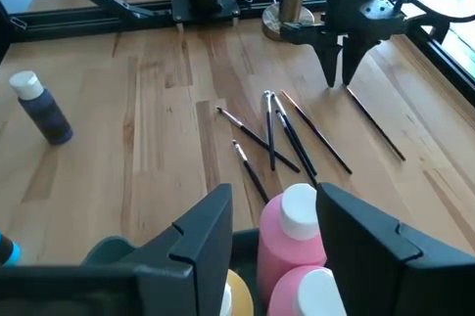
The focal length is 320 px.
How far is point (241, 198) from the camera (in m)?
0.37
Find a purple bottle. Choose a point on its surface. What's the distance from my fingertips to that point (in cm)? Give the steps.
Where the fingertips would meet: at (281, 193), depth ≈ 10.9 cm
Purple bottle: at (35, 99), depth ≈ 36.4 cm
Forward = object depth - fingertip depth = 36.4 - 10.9 = 25.5 cm
Right of the fingertips ≈ -25.9 cm
Down from the fingertips ≈ -6.5 cm
Distance = √(forward² + right² + down²) = √(25.5² + (-25.9)² + (-6.5)²) = 36.9 cm
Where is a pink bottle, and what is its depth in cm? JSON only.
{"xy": [290, 241], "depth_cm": 18.6}
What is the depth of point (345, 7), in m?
0.40
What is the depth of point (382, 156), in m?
0.41
